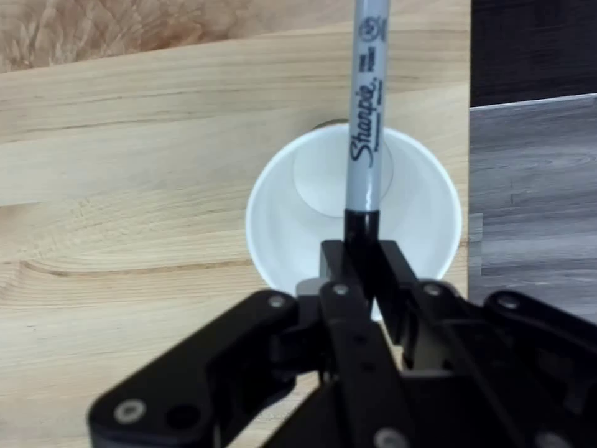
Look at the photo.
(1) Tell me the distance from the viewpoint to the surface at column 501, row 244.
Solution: roughly 122.4 cm
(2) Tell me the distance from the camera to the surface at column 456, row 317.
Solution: roughly 11.3 cm
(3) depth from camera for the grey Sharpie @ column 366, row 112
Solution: roughly 15.5 cm
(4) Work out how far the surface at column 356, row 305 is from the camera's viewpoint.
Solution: roughly 12.1 cm
